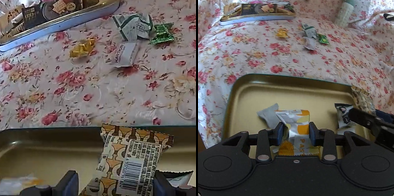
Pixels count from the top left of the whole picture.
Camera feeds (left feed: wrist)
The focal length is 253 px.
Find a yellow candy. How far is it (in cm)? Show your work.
Position in the image: (81, 48)
Opposite edges: (71, 49), (94, 47)
Size in pixels = sqrt((94 - 71)**2 + (49 - 47)**2) = 23 px
True size ~ 3.8 cm
Distance = focal length * true size / size in pixels = 253 * 3.8 / 23 = 41.8 cm
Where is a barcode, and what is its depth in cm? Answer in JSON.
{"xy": [132, 163], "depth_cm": 13.4}
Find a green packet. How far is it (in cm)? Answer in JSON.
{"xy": [160, 33], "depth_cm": 35.4}
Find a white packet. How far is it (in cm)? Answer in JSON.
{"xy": [124, 54], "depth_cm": 34.4}
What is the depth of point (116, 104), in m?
0.302
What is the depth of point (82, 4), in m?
0.485
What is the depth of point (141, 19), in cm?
37.5
